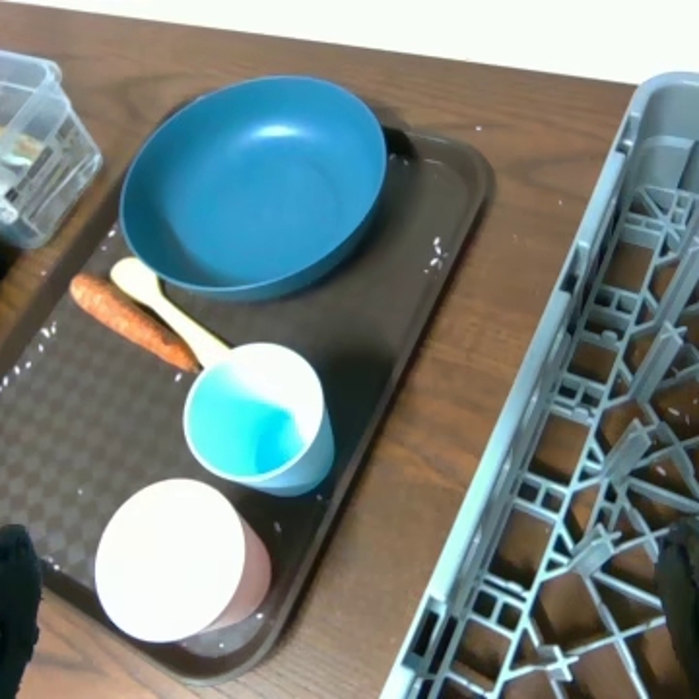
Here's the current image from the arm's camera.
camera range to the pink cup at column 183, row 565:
307 mm
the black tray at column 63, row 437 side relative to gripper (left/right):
left
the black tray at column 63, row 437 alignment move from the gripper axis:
left by 197 mm; down by 175 mm
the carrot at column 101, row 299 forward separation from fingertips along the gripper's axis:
364 mm
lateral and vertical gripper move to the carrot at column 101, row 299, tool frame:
left by 175 mm; down by 90 mm
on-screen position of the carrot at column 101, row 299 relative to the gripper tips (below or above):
above
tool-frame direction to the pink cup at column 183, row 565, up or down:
down
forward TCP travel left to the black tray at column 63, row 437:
309 mm
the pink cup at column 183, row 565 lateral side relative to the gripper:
left
